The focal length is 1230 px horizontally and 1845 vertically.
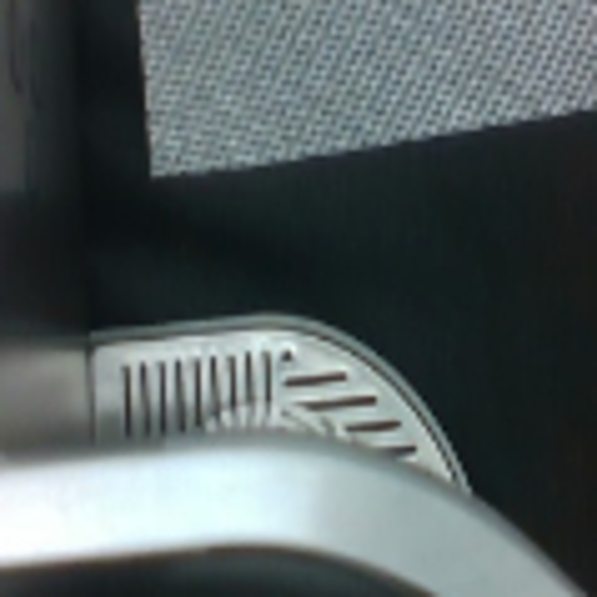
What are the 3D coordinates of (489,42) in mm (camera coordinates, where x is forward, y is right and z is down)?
(426, 66, -59)

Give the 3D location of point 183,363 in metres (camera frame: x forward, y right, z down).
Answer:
(0.401, -0.037, 0.014)

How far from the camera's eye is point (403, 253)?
423 millimetres

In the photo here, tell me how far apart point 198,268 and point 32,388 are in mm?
95

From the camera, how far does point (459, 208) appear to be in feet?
1.39

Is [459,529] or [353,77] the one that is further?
[353,77]

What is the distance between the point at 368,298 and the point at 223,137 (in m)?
0.06

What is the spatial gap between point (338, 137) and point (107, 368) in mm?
95

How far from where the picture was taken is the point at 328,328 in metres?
0.40

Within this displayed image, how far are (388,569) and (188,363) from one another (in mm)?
273

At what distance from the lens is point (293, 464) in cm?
13.4

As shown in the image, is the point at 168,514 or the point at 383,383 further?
the point at 383,383

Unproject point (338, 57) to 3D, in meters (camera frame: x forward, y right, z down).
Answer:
(0.426, 0.014, -0.055)

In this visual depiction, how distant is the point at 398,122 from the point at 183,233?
7.8 centimetres

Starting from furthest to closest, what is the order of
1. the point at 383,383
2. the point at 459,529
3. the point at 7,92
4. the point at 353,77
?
the point at 353,77 → the point at 383,383 → the point at 7,92 → the point at 459,529

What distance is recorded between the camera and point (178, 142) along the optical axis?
0.42 metres

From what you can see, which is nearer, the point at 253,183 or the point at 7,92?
the point at 7,92

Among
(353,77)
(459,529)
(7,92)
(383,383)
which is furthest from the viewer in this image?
(353,77)

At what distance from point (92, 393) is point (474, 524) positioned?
283 mm

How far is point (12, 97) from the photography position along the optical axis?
317 millimetres

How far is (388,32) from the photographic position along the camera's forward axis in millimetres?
426

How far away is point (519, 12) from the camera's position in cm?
42.6

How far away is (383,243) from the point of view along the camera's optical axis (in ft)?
1.39
